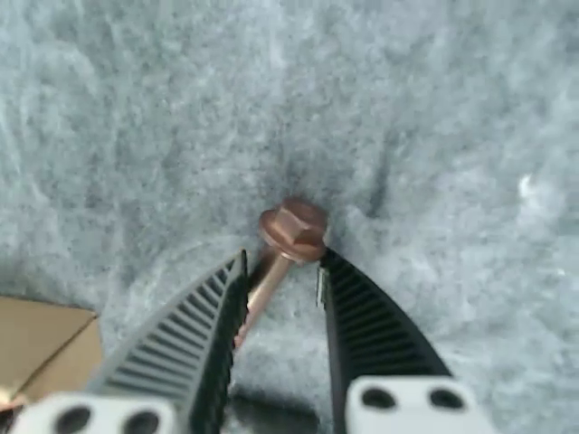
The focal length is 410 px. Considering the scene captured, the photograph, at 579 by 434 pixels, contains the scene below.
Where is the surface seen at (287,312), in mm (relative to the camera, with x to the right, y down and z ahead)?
(0, 28, 124)

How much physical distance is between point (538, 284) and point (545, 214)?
20 mm

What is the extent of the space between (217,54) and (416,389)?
3.37 inches

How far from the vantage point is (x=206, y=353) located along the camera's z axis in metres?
0.090

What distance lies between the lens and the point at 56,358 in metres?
0.124

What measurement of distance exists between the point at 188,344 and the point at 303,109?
6.2cm

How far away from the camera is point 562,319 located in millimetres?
116

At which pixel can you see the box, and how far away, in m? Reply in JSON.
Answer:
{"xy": [44, 339], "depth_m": 0.127}

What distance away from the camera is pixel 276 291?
12.2 cm

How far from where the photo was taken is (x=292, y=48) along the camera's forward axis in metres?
0.098

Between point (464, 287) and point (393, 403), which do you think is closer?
point (393, 403)

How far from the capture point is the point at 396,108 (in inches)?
3.92

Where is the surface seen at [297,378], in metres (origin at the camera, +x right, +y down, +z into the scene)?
(0.003, 0.052, 0.133)

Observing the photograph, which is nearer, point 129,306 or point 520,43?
point 520,43

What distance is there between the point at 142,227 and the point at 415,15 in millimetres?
89

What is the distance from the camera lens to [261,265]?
118mm

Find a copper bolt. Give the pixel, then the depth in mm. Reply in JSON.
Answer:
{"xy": [292, 226], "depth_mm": 109}

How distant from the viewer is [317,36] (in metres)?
0.096
